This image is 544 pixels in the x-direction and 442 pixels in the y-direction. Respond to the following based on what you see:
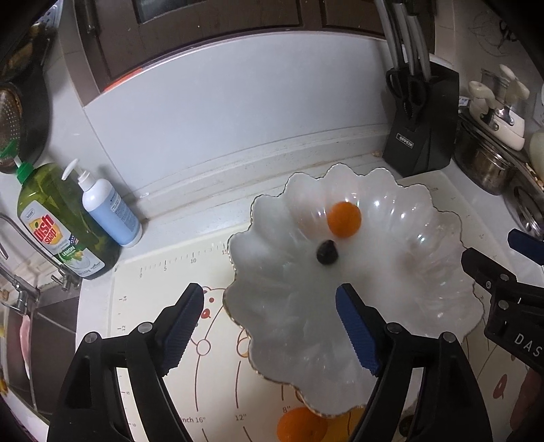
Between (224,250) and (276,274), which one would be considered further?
(224,250)

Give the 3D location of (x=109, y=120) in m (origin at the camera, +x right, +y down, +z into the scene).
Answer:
(-0.239, -0.166, 0.211)

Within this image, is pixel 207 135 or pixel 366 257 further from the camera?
pixel 207 135

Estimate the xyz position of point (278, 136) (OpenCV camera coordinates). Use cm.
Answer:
(1.5, -16.2, 33.1)

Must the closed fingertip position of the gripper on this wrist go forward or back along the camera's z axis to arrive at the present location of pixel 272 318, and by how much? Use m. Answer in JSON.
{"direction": "forward", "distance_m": 0.072}

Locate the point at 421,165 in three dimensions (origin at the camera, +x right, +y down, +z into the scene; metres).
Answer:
(0.286, -0.123, 0.302)

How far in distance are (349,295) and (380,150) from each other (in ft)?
1.337

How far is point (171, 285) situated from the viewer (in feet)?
0.868

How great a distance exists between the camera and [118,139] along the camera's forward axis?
0.787ft

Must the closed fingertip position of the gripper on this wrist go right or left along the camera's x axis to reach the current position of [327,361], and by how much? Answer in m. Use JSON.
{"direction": "right", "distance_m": 0.057}

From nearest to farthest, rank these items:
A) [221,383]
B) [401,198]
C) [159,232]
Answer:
[221,383], [401,198], [159,232]

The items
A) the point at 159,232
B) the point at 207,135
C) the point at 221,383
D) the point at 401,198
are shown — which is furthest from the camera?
the point at 159,232

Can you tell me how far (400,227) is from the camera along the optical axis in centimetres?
24.2

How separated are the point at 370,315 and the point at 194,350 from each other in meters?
0.211

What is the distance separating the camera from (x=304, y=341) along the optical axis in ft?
0.627

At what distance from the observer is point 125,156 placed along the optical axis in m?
0.266

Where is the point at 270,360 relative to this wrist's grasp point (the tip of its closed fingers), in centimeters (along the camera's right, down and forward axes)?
(0.1, 7.2, 1.8)

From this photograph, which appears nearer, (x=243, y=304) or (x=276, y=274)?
(x=243, y=304)

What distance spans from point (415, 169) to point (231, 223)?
0.347 m

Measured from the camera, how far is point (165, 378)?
18.4 cm

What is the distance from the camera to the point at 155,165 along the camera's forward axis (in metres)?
0.300

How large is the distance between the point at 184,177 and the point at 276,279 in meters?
0.237

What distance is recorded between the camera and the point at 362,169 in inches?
14.20

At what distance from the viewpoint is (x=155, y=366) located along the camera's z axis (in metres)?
0.053

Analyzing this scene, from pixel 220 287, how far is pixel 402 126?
0.404m

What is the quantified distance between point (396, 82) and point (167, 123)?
1.200 feet

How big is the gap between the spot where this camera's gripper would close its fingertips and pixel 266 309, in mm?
89
